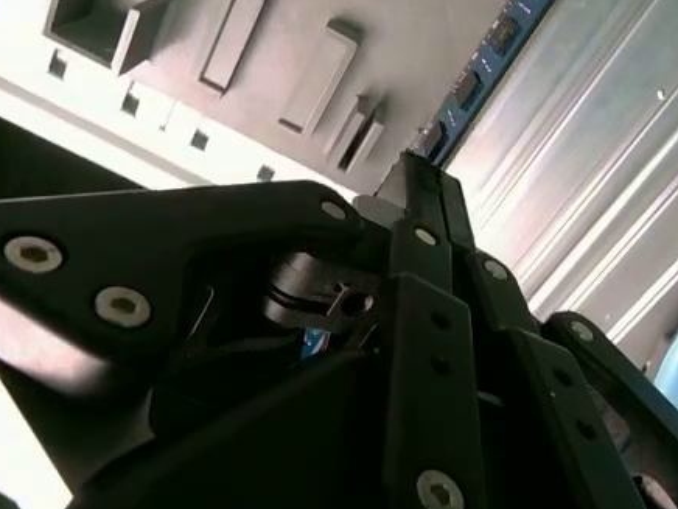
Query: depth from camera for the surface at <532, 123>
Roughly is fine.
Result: Roughly 0.32 meters from the viewpoint.
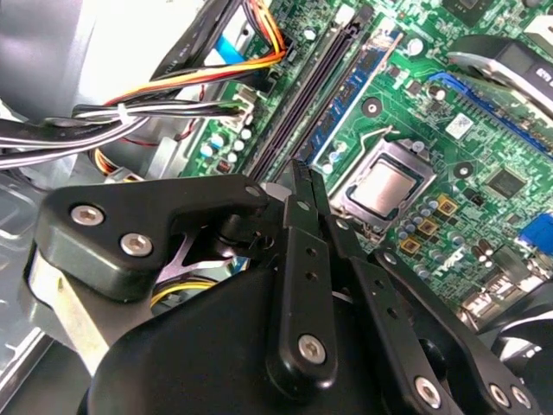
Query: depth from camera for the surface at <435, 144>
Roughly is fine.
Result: Roughly 0.21 meters from the viewpoint.
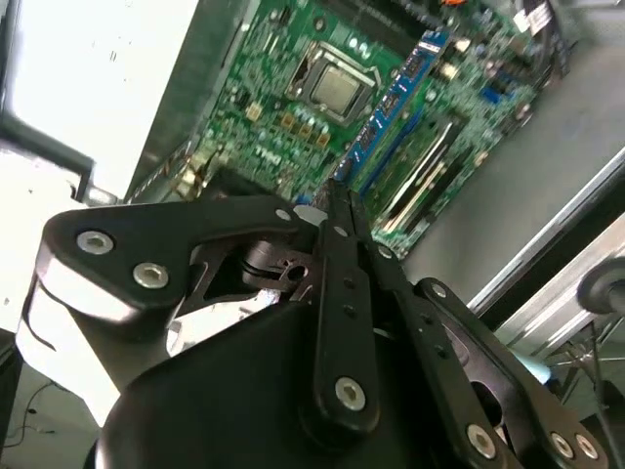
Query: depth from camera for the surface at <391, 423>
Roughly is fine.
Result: Roughly 0.07 meters from the viewpoint.
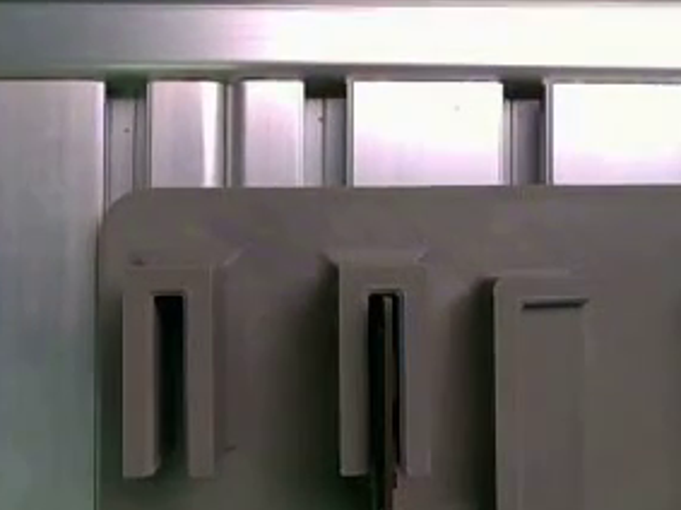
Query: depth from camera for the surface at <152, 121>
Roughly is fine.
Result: Roughly 0.19 meters from the viewpoint.
